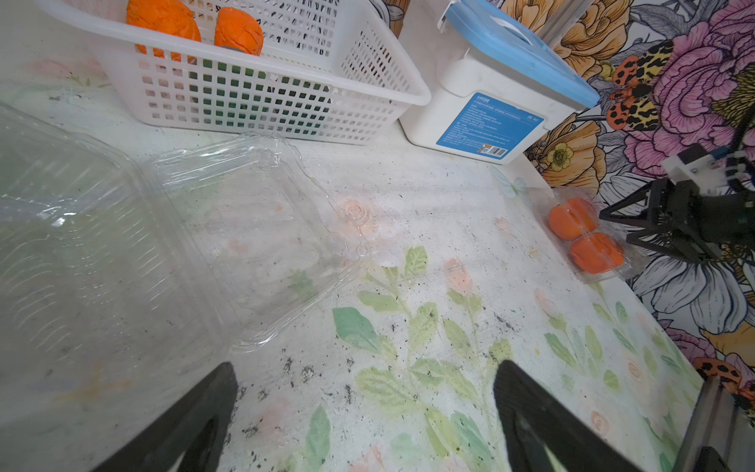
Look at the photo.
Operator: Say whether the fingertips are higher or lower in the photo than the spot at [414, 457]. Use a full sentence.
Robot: The fingertips are higher in the photo.
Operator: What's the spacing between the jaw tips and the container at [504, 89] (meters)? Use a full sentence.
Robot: The distance from the fingertips to the container at [504, 89] is 0.433 meters.
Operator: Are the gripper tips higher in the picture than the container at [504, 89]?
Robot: No.
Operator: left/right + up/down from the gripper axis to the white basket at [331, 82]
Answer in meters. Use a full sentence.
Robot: The alignment correction needed for the white basket at [331, 82] in the gripper frame is 0.037 meters to the left and 0.090 meters up.
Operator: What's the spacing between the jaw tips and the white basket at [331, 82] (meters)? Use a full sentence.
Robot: The distance from the fingertips to the white basket at [331, 82] is 0.250 meters.
